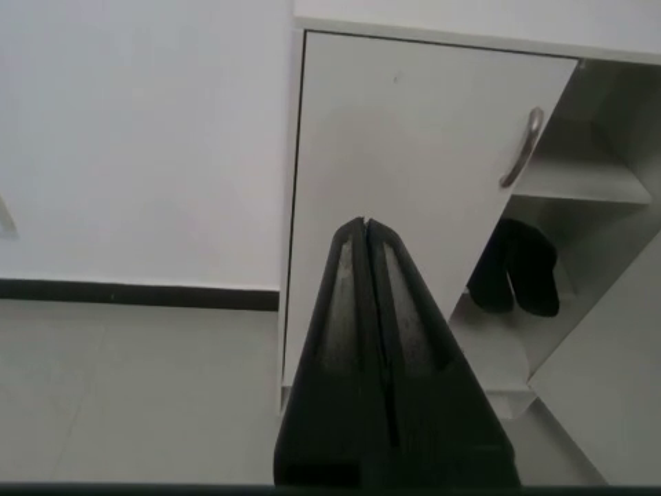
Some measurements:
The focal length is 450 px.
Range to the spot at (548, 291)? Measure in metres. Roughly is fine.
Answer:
It's roughly 0.72 m from the lens.
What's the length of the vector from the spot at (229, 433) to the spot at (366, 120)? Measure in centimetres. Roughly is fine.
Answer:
Somewhere around 68 cm.
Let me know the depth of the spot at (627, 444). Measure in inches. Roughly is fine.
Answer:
27 in.
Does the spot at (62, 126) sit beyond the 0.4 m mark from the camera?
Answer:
yes
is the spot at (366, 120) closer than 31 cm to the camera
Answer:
no
